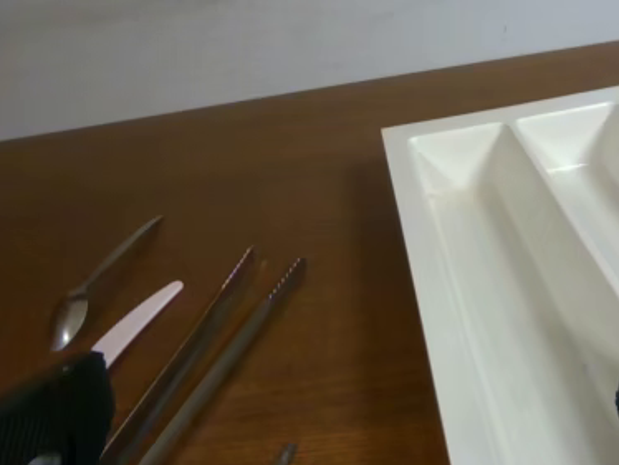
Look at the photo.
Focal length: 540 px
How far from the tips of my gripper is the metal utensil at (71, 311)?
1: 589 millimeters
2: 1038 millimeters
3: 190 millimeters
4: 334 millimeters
4
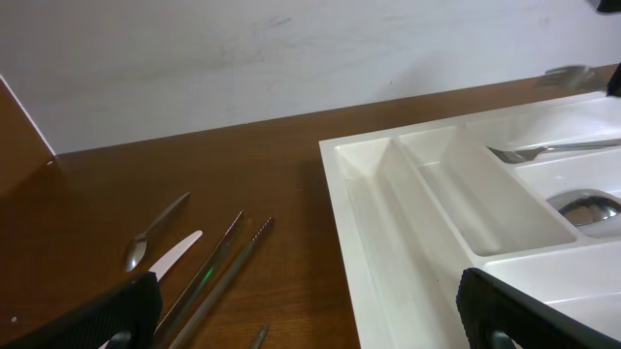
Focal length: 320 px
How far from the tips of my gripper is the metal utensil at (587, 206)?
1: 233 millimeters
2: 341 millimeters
2
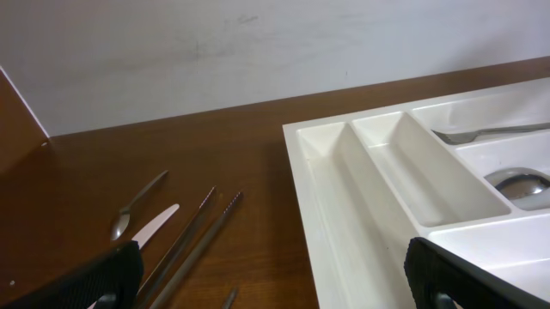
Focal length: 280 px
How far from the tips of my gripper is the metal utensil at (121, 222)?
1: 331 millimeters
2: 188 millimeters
1
